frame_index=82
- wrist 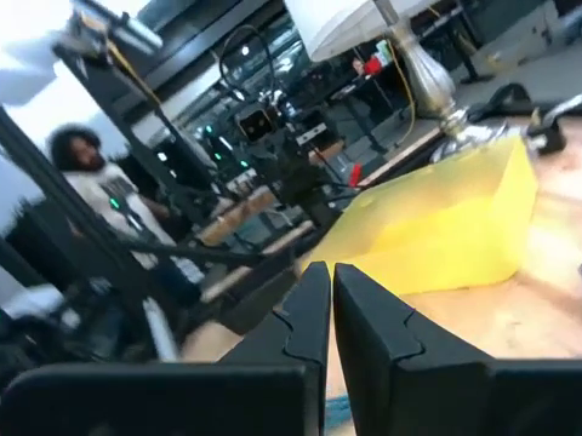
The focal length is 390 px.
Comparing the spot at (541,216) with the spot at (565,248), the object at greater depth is the spot at (541,216).
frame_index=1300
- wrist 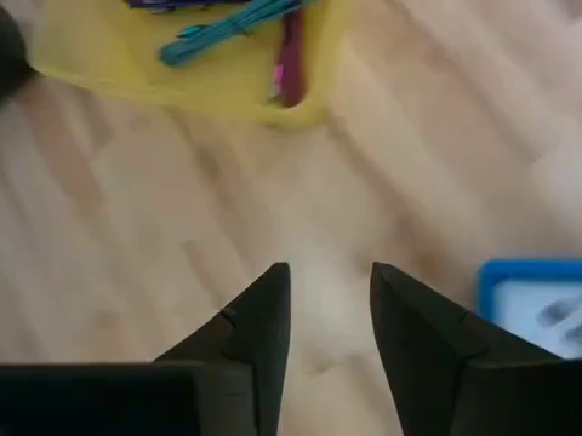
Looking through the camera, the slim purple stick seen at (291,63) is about thirty-three centimetres away.
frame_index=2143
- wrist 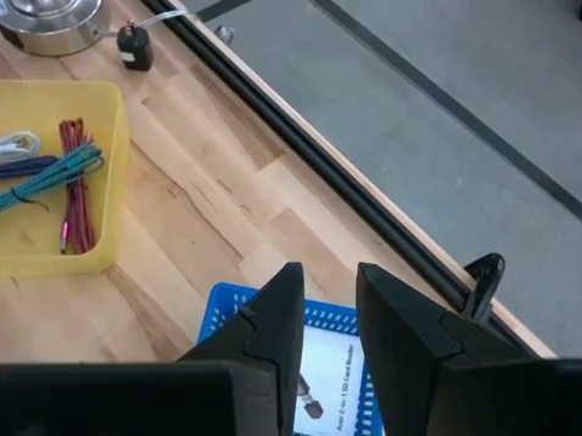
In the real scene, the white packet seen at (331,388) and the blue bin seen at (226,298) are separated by eleven centimetres, point to point.
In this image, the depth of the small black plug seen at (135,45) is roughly forty-six centimetres.
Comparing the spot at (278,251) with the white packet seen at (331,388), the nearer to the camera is the white packet seen at (331,388).
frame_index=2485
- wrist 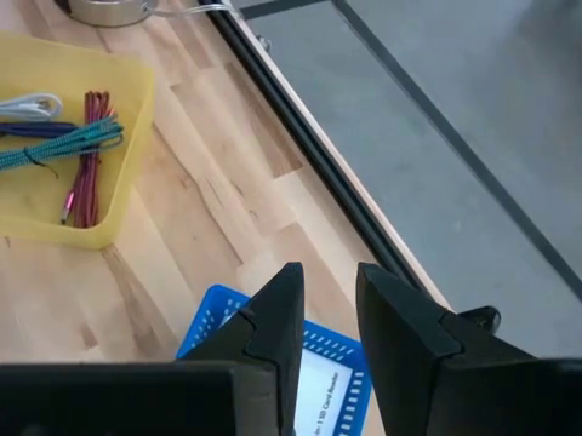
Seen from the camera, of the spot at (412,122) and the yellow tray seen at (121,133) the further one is the spot at (412,122).
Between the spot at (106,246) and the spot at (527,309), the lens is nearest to the spot at (106,246).
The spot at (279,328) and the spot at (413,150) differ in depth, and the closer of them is the spot at (279,328).
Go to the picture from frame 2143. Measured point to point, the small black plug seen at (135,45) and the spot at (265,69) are one hundred twenty-three centimetres apart.
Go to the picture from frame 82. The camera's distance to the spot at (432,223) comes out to fifty-four centimetres.
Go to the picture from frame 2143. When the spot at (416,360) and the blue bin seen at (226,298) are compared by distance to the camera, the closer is the spot at (416,360).
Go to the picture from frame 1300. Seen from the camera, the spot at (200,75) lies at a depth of thirty-six centimetres.
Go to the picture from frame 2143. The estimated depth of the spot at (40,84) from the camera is thirty-nine centimetres.
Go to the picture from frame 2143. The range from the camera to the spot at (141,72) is forty-nine centimetres.
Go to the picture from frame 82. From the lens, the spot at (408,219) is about sixty centimetres away.
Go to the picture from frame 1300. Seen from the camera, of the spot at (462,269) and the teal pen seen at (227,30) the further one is the teal pen seen at (227,30).
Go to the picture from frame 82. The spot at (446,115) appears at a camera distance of fifty-nine centimetres.
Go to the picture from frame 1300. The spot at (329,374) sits thirty-one centimetres from the camera.
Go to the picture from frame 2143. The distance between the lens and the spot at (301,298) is eight centimetres.
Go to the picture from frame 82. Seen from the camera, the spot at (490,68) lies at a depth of four hundred twenty-nine centimetres.
